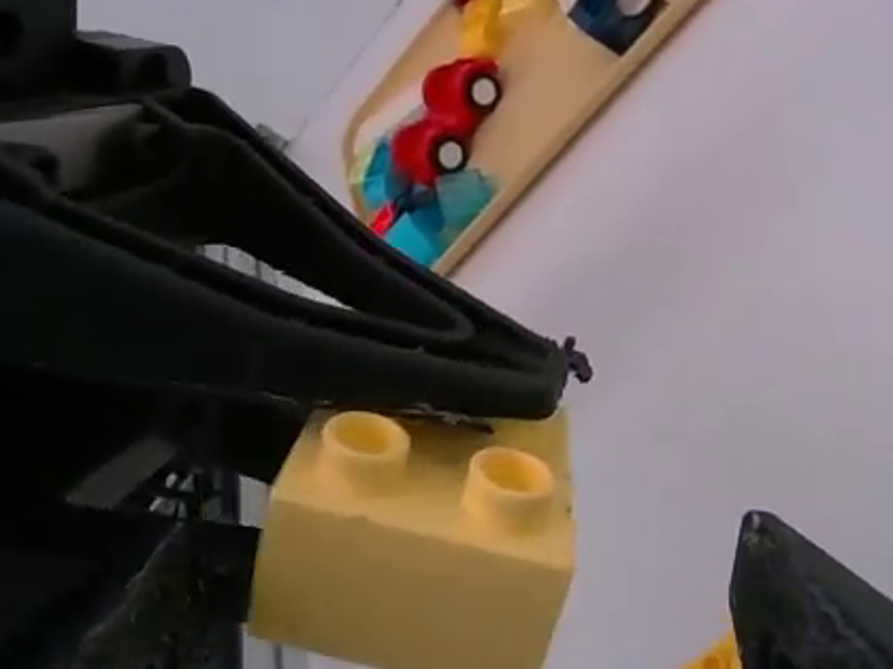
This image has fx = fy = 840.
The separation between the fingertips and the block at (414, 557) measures 0.013 m.
